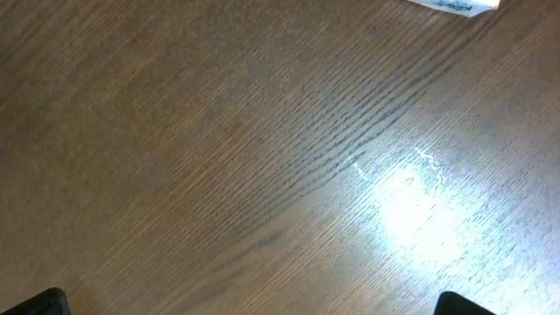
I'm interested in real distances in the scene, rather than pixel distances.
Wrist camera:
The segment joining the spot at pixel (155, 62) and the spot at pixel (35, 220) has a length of 4.5 inches.
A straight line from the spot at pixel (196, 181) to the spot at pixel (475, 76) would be 7.9 inches long.
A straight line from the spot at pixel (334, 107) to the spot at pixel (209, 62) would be 3.3 inches long.
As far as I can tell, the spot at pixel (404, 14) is 9.7 inches from the camera.
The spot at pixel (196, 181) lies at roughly 8.9 inches from the camera.
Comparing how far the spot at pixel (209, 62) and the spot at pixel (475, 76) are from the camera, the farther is the spot at pixel (475, 76).
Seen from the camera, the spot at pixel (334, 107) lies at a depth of 9.6 inches.
